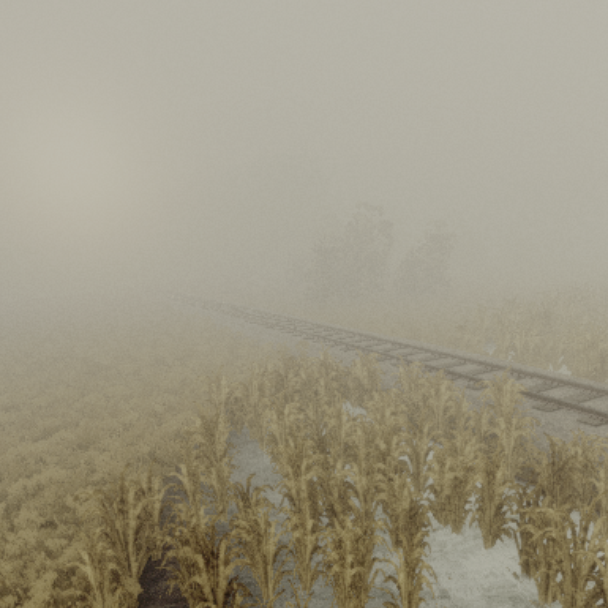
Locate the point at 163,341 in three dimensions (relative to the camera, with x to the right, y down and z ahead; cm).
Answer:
(-783, 231, 2863)

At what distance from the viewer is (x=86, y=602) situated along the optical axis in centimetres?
654

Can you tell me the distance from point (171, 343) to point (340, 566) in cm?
2259

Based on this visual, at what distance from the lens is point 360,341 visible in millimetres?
22289

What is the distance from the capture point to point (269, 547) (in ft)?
21.6

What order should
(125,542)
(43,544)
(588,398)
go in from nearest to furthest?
1. (125,542)
2. (43,544)
3. (588,398)

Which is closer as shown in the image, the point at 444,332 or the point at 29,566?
the point at 29,566

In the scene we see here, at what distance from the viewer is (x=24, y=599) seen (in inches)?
287

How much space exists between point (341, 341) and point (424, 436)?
12.0 meters

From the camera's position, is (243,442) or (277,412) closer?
(277,412)

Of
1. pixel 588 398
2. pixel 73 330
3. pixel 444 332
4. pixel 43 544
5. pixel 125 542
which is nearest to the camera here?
pixel 125 542

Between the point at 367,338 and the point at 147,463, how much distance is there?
41.1 feet

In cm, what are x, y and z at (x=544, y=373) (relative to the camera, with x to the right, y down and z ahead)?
(764, 226, 1563)

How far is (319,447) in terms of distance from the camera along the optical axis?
10321 mm

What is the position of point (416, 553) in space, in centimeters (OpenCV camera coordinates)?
(144, 320, 600)

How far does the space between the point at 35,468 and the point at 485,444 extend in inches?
414

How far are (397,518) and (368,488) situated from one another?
2.60 feet

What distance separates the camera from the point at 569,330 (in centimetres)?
1843

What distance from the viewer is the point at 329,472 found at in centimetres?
814

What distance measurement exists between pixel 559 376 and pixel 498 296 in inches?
828

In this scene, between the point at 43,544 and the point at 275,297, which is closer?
the point at 43,544

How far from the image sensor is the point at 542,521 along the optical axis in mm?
6284
